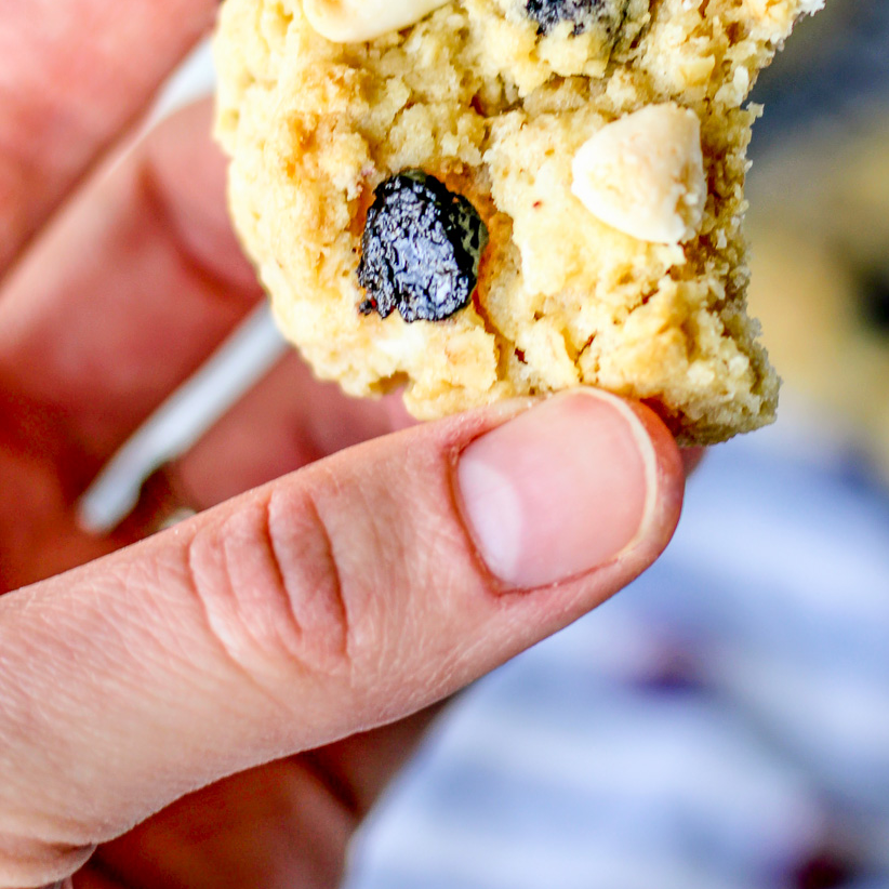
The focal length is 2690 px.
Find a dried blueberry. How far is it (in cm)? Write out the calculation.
Position in the image: (419, 249)
Edges: (416, 322), (421, 169)
Size in the image = √((421 - 416)² + (322 - 169)²) = 153 px
Actual size ≈ 1.2 cm
Distance from the camera = focal length · actual size / size in the image = 2690 · 1.2 / 153 = 21.1 cm
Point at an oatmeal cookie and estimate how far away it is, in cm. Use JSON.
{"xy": [555, 18], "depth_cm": 21.6}
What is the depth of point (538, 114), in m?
0.220
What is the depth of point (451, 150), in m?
0.219
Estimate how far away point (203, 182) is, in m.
0.304
